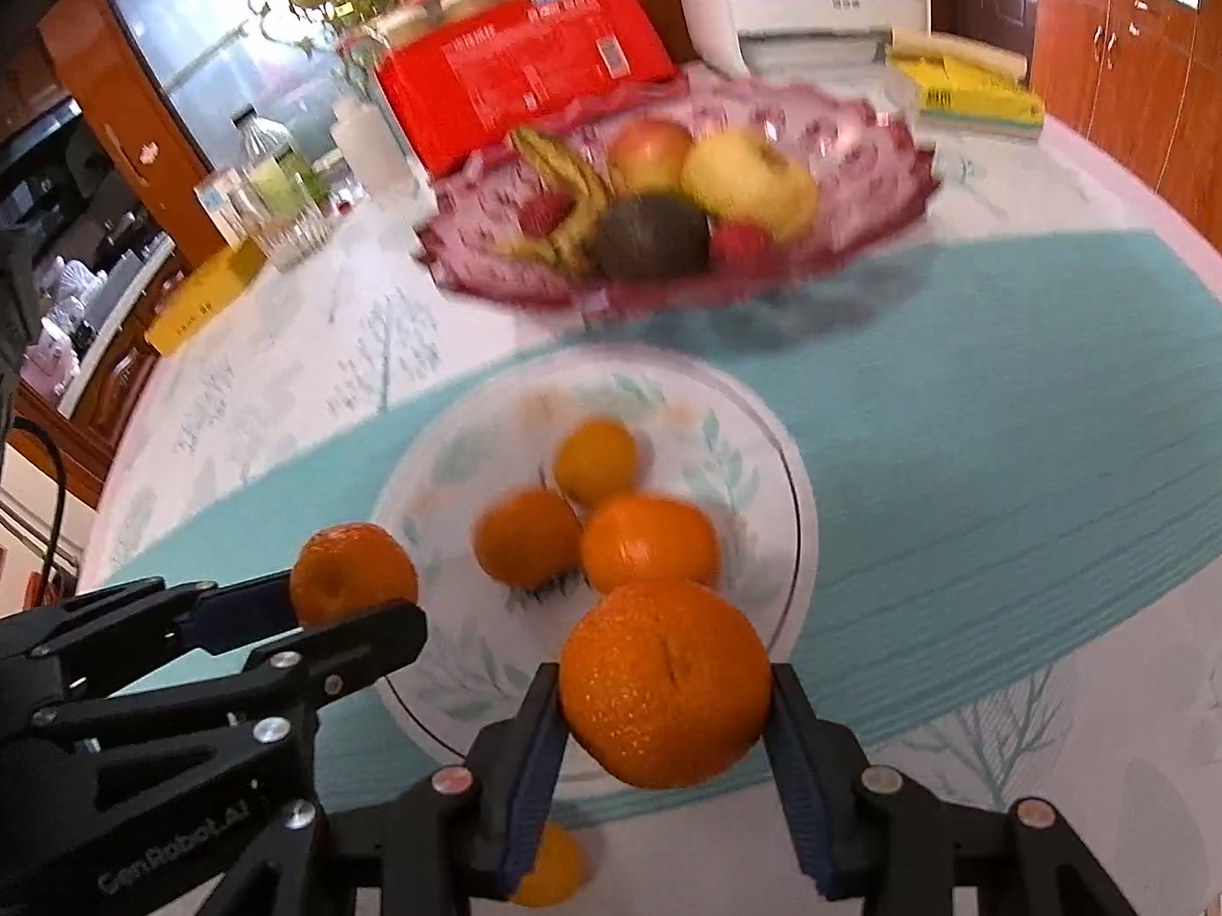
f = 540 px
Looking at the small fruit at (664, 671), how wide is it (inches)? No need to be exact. roughly 2in
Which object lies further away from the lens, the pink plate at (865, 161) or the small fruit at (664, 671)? the pink plate
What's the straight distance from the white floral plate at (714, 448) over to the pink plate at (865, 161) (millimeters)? roughly 199mm
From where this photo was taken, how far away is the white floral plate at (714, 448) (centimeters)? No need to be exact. roughly 22cm
